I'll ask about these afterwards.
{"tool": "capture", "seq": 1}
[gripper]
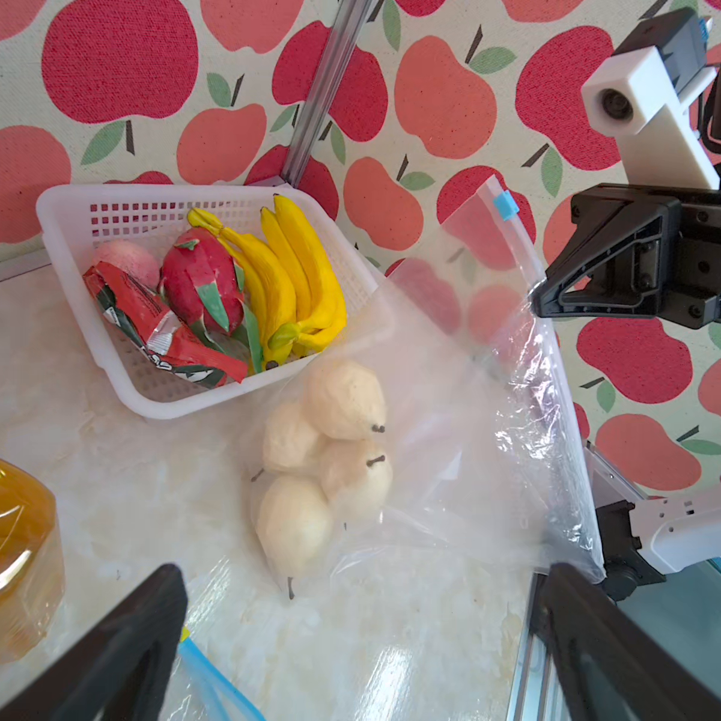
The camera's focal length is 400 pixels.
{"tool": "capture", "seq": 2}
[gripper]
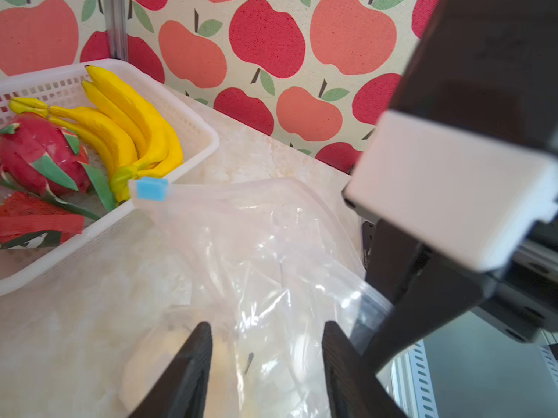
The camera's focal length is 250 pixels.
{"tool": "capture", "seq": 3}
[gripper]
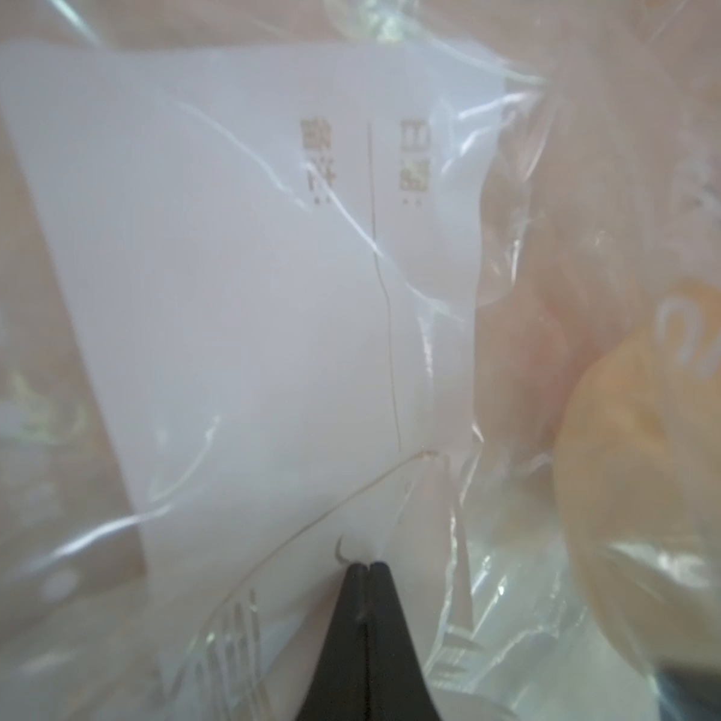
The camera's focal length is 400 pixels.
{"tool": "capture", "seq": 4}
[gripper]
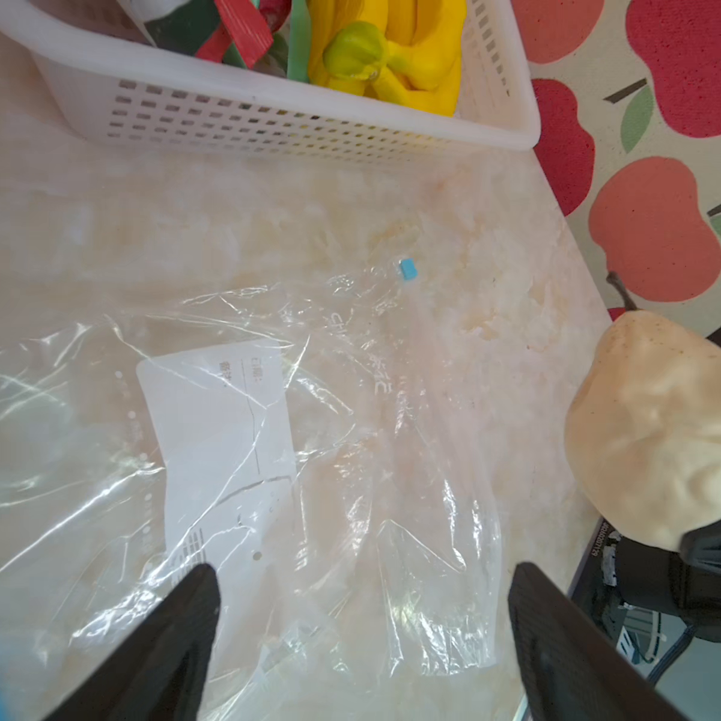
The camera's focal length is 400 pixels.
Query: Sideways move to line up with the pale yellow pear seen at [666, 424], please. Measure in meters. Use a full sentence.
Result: The side-to-side move that centers the gripper on the pale yellow pear seen at [666, 424] is 0.105 metres to the right.
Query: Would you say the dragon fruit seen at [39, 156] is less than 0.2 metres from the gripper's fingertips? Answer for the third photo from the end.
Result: No.
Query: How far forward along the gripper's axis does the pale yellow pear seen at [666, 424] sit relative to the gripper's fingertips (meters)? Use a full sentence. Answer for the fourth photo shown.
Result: The approach depth from the fingertips to the pale yellow pear seen at [666, 424] is about 0.054 metres.
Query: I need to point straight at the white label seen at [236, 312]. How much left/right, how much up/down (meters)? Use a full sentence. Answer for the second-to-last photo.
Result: The sideways and vertical offset from the gripper's axis to the white label seen at [236, 312] is 0.025 metres to the left and 0.060 metres up.
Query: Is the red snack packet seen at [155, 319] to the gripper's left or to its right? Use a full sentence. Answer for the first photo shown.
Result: Horizontally, the red snack packet seen at [155, 319] is offset from the gripper to the left.
